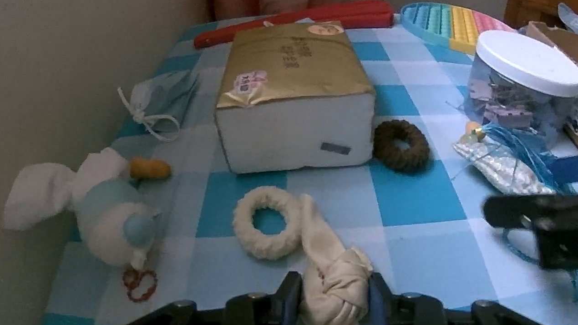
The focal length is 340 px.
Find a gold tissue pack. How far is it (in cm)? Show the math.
Pixel: (289, 94)
Edge pixels: (216, 101), (374, 90)
Span in the image = sqrt((374 - 216)**2 + (101 - 90)**2) = 158 px
True span ~ 8.9 cm
Depth = focal length * true span / span in the image = 340 * 8.9 / 158 = 19.2 cm
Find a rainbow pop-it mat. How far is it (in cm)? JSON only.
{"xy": [448, 24], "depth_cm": 41.8}
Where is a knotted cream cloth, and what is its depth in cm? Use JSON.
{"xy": [337, 297], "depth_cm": 12.9}
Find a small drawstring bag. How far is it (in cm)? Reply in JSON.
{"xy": [162, 99], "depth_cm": 24.0}
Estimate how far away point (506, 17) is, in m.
0.969
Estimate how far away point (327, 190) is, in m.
0.210
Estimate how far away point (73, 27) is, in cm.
17.3
